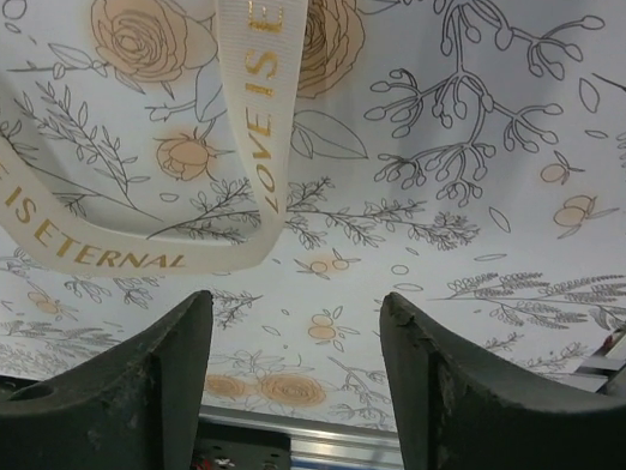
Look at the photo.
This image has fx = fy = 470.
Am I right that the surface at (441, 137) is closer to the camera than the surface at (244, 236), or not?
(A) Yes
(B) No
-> A
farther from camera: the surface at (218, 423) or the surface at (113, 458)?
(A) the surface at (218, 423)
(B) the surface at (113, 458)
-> A
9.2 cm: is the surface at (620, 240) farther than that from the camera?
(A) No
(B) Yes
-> B
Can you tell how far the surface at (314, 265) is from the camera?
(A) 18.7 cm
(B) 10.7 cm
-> A
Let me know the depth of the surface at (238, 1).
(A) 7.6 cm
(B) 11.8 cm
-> B
